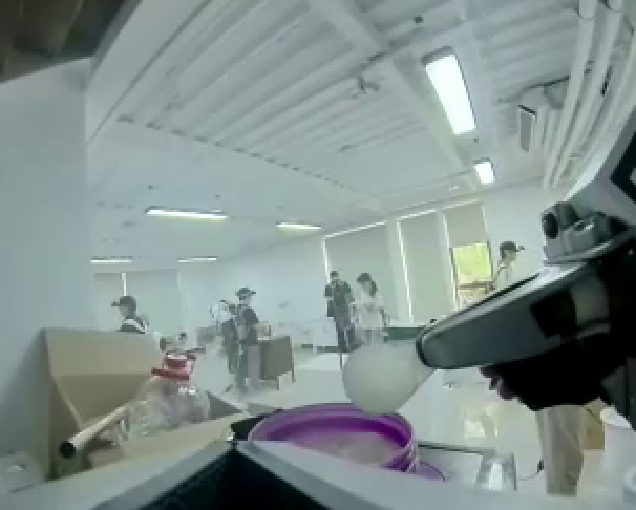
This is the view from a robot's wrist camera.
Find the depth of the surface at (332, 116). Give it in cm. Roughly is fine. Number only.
267
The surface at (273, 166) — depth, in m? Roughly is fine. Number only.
3.41
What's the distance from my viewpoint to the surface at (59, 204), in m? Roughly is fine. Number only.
1.09
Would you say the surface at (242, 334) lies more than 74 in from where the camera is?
Yes
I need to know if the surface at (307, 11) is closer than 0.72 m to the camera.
No
